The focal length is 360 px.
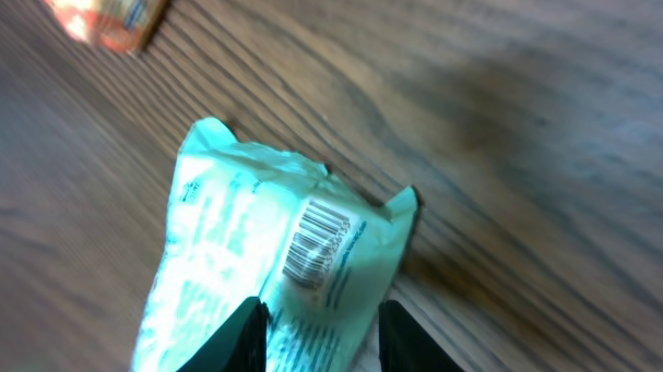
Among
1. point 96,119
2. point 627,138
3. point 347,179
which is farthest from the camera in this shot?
point 96,119

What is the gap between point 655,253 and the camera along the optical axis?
0.085 metres

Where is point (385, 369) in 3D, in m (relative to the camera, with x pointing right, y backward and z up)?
(0.013, -0.086, -0.045)

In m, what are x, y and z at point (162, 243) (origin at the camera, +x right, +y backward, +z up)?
(-0.072, -0.151, -0.025)

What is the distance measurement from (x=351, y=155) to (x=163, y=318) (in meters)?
0.083

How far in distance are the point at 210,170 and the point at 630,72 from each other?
4.48 inches

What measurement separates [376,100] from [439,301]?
2.52 inches

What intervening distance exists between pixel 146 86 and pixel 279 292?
0.105 metres

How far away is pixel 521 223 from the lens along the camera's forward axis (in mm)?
96

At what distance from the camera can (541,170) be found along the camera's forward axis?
9.3 cm

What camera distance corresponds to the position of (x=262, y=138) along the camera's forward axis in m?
0.126

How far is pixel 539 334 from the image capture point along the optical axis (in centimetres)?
9.7

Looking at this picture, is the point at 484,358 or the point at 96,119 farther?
the point at 96,119

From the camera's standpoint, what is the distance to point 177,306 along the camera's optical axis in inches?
4.56

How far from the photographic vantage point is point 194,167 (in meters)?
0.113

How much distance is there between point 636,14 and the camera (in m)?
0.083

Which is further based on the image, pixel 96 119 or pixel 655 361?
pixel 96 119

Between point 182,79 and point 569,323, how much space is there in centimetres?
15.1

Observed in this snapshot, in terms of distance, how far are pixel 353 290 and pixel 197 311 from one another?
0.168 feet

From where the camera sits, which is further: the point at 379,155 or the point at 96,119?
the point at 96,119

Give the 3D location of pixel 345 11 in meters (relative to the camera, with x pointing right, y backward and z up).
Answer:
(0.004, -0.110, 0.054)

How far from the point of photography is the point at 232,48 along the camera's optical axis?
0.127 meters

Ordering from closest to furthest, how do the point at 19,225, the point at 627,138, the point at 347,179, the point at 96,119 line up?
the point at 627,138 < the point at 347,179 < the point at 96,119 < the point at 19,225
